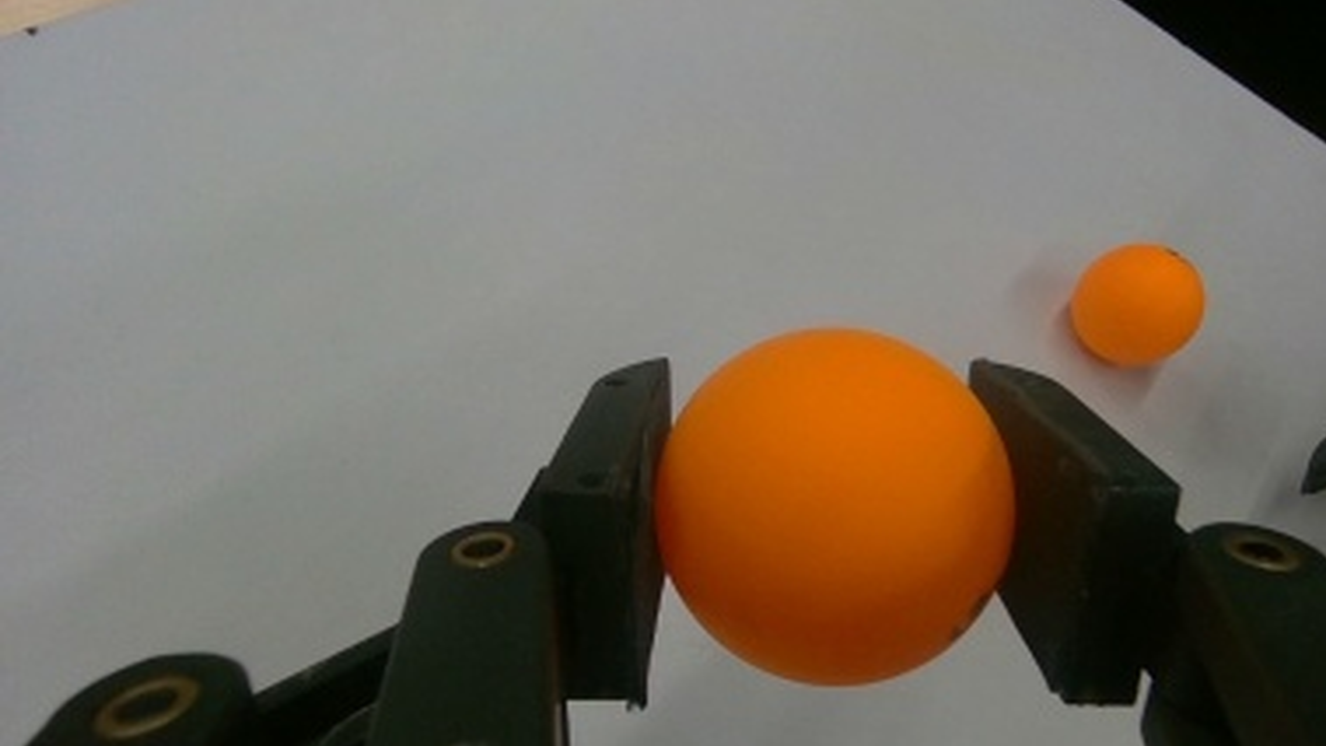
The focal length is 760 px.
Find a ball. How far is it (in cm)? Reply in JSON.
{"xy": [837, 506], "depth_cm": 7.8}
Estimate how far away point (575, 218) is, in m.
0.233
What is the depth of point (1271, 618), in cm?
6.2
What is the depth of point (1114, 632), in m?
0.077
